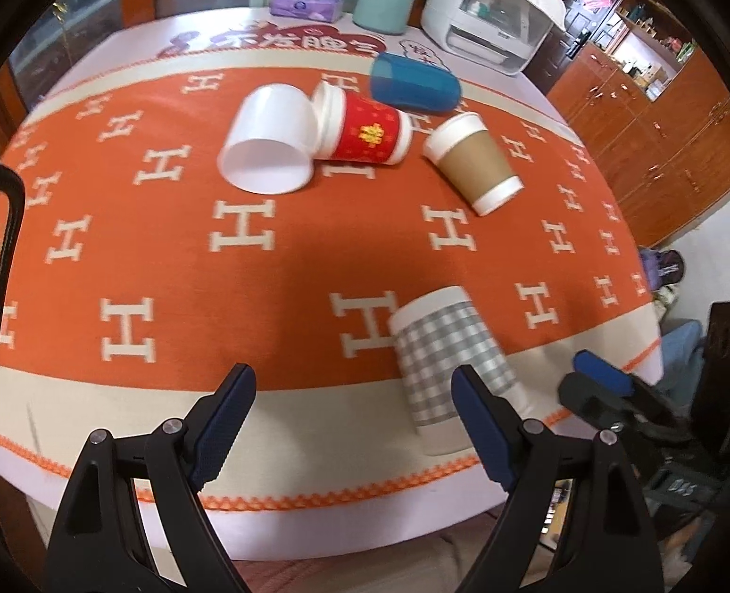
Depth reading at the gold emblem seen at column 362, row 130 (millimetres)?
=> 195 millimetres
Which one's further back, the spot at column 332, row 216 or the plain white paper cup seen at column 267, row 140?
=> the spot at column 332, row 216
How far from the camera would you say the spot at column 236, row 418 is (millimetres)?
=> 93 millimetres
From the camera's point of view, is the spot at column 272, row 276 or the spot at column 581, row 397 farther away?
=> the spot at column 272, row 276
Determine whether the spot at column 380, row 408 is positioned at a distance of less than 90 millimetres from the camera. (Y/N)
=> N
What is the Euclidean distance between the spot at column 583, row 436 and the gold emblem seen at column 362, row 130 (millimetres)?
=> 363 millimetres
